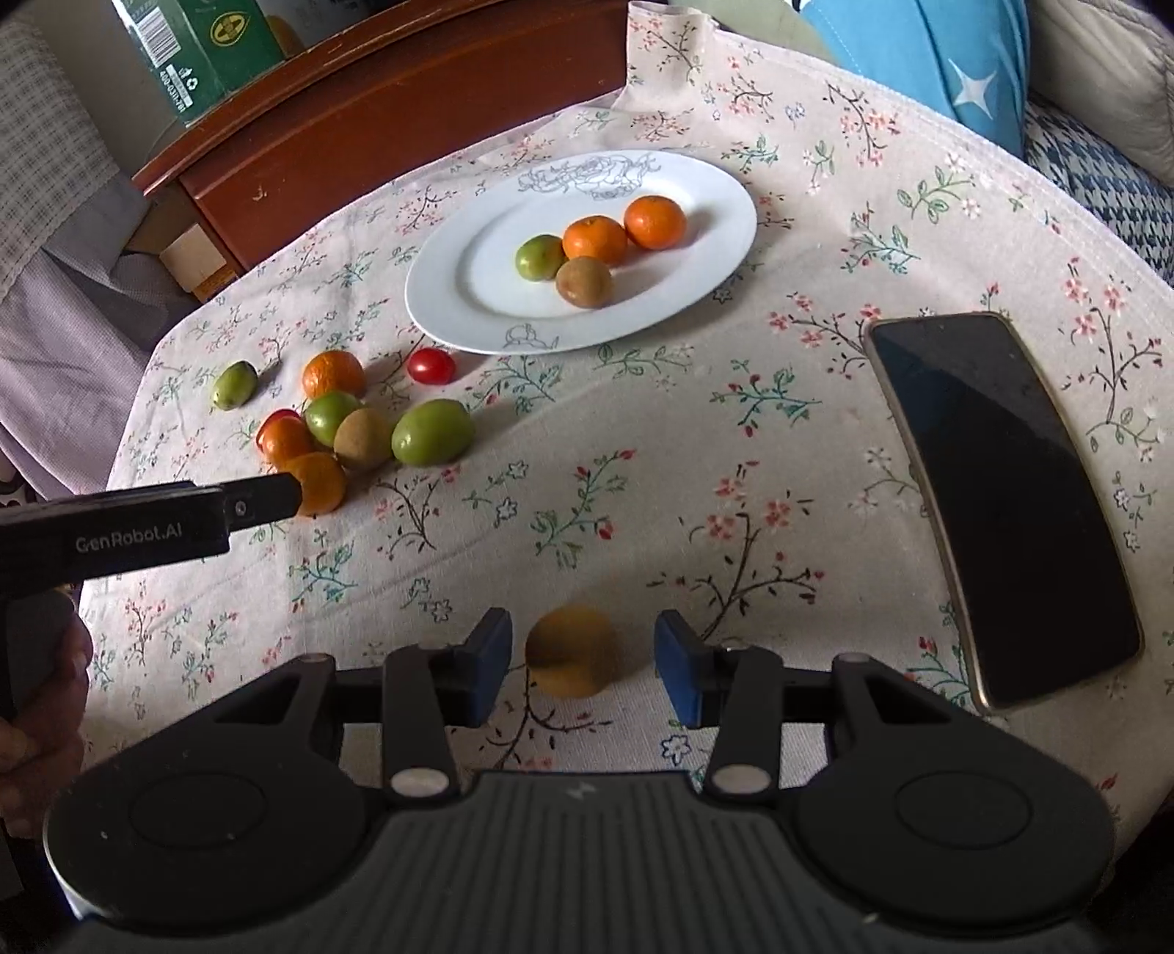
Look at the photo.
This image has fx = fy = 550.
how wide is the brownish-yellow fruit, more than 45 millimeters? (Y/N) N.
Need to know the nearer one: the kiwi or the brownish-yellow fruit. The brownish-yellow fruit.
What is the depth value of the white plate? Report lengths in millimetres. 287 millimeters.
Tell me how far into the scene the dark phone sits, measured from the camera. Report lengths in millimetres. 148 millimeters.
